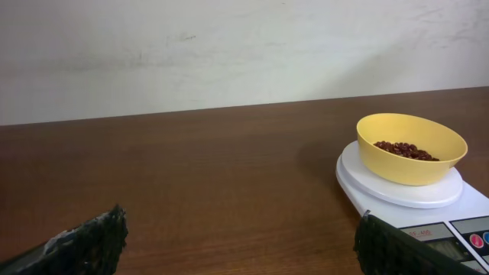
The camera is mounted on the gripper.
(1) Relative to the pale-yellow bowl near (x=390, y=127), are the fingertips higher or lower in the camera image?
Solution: Lower
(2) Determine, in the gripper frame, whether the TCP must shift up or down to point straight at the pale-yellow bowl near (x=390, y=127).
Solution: Down
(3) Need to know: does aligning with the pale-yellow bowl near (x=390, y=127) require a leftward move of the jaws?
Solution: No
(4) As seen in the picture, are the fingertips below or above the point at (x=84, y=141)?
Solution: Below
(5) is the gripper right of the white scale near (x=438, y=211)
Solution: No
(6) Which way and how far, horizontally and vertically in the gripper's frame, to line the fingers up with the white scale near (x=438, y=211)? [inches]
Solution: Right: 8.8 inches and down: 5.0 inches
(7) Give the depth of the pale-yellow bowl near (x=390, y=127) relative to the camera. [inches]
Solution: 14.3 inches
